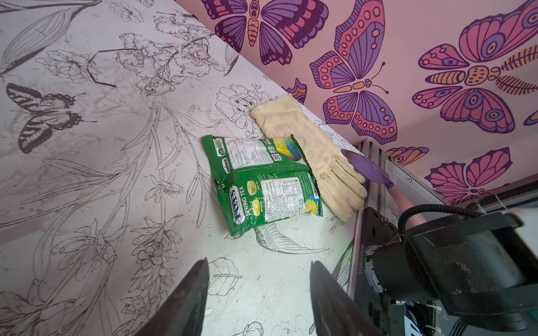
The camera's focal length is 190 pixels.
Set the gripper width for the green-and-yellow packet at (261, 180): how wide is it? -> 130 mm
